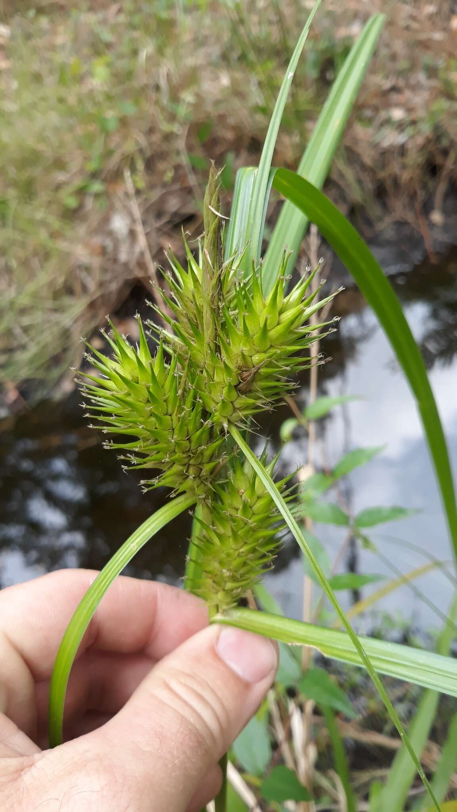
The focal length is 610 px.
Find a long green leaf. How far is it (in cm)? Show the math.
Location: (323, 146)
Opposite edges: (264, 288), (377, 14)
Size in the image = sqrt((377 - 264)^2 + (288 - 14)^2) = 296 px
Physical size: about 7.2 cm
Distance = focal length * physical size / size in the image = 610 * 7.2 / 296 = 14.8 cm
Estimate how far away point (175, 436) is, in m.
0.11
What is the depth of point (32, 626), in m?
0.17
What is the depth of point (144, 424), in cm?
10.7
